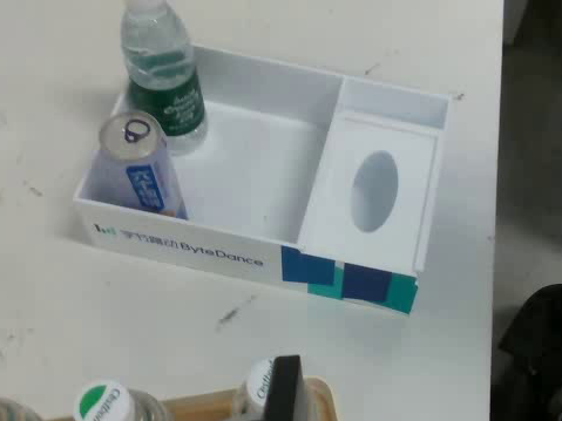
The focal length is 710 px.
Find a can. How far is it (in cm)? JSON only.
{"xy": [142, 164], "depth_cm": 55.6}
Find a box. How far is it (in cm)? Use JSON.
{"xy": [181, 240], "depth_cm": 62.7}
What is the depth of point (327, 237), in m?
0.601
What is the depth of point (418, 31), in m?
0.815
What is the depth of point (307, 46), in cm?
78.9
